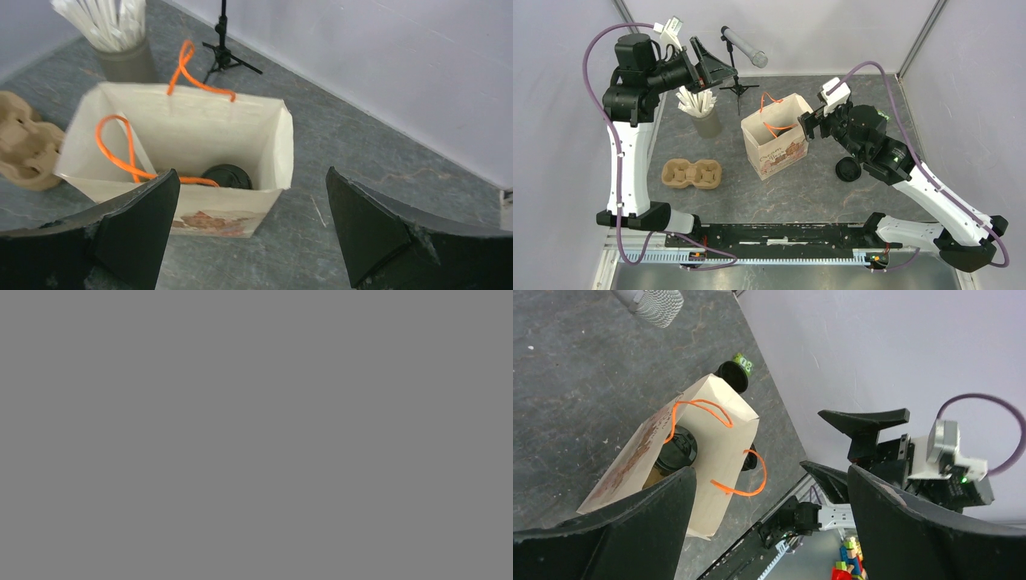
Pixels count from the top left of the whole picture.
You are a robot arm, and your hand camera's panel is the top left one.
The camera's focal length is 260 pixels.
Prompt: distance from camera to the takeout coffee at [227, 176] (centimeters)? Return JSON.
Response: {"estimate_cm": 41.4}

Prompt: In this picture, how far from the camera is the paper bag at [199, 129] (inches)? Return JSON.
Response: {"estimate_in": 14.3}

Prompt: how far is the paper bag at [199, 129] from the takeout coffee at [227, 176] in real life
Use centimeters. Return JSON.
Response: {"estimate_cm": 9.4}

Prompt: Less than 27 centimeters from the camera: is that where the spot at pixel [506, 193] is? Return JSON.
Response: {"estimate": false}

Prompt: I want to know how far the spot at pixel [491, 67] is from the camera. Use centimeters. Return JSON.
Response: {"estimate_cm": 49.6}

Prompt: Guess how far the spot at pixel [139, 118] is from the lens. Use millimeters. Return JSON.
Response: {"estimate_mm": 337}

